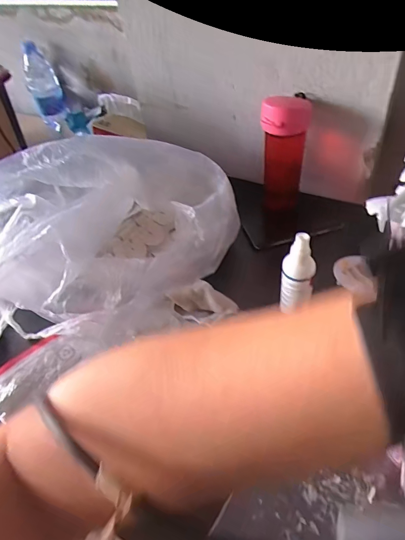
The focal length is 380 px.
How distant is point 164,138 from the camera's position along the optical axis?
0.795 meters

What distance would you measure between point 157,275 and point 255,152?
34.2 cm

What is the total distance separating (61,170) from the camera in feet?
1.758

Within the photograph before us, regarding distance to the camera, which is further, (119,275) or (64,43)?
(64,43)

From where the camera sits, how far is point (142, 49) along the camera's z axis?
673 millimetres

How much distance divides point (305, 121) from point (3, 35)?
0.911m

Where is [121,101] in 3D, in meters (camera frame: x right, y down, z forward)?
(-0.177, -0.364, 0.817)

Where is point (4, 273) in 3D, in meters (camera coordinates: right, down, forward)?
(-0.252, 0.005, 0.479)

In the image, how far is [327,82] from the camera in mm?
569

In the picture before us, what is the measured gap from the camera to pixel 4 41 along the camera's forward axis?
1017mm

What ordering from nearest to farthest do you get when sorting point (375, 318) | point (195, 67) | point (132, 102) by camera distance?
1. point (375, 318)
2. point (195, 67)
3. point (132, 102)

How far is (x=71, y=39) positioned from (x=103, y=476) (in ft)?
3.334

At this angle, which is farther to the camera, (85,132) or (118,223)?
(85,132)

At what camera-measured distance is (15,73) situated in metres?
1.043

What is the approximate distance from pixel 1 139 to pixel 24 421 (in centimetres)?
66.7

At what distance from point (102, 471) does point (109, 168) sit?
0.492 m

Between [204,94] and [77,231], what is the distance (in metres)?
0.365

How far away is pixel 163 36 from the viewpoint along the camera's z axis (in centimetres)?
64.3

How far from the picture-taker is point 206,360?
0.132 m

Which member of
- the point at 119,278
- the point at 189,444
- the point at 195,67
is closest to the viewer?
the point at 189,444

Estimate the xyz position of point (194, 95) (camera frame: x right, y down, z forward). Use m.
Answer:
(-0.015, -0.327, 0.707)

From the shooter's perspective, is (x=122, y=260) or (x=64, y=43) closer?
(x=122, y=260)

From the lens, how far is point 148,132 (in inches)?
31.62
